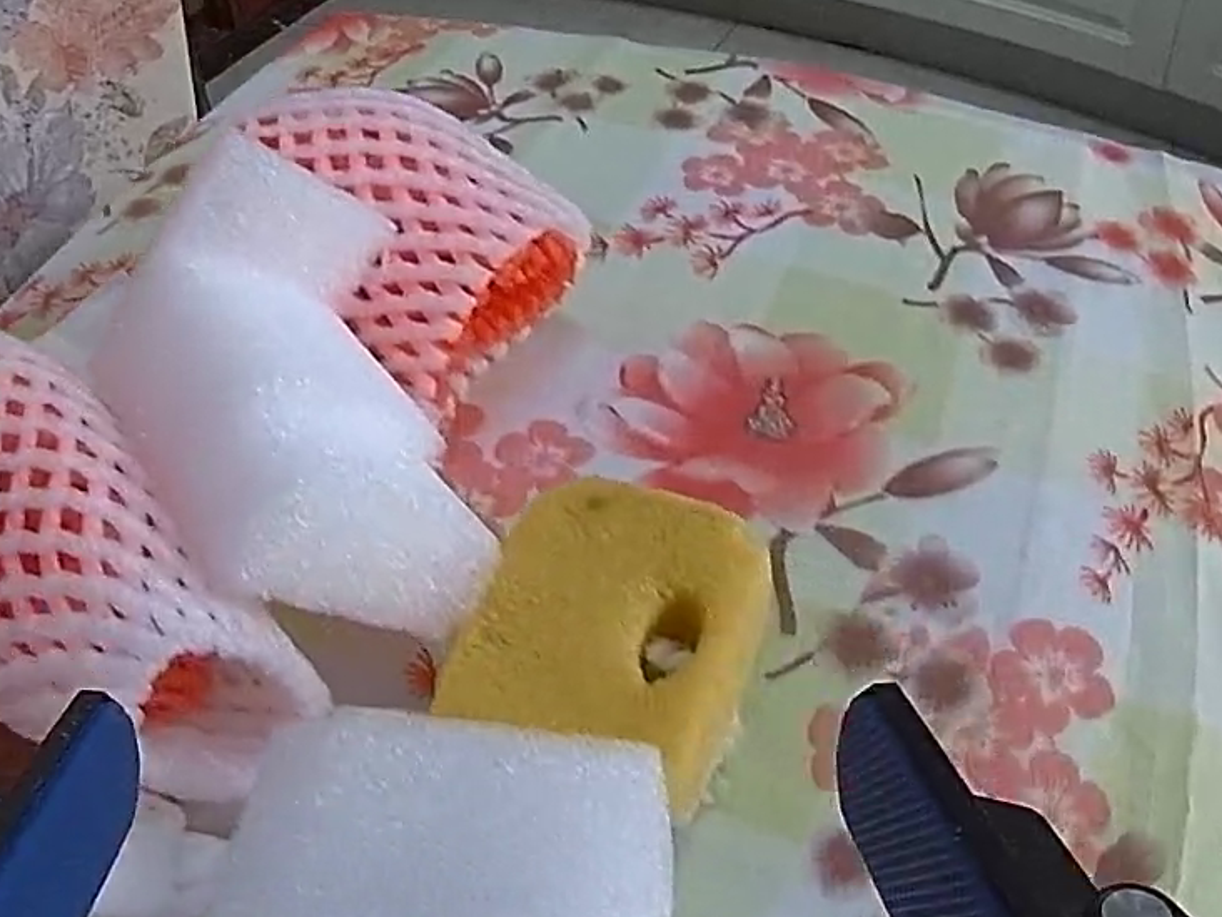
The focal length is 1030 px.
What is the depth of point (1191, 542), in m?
0.218
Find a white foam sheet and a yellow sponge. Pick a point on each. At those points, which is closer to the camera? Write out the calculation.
White foam sheet: pixel (441, 907), depth ≈ 12.4 cm
Yellow sponge: pixel (626, 605), depth ≈ 19.5 cm
Comparison: 12.4 < 19.5
Closer to the camera: white foam sheet
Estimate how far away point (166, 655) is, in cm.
15.8
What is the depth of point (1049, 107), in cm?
142.8
